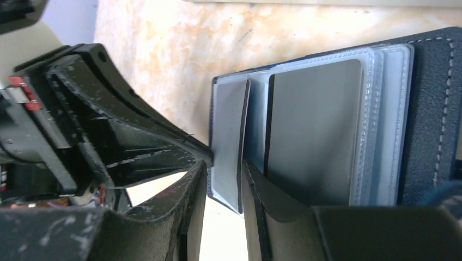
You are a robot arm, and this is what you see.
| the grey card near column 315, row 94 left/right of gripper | Right. |
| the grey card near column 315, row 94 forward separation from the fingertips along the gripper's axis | 8 millimeters. |
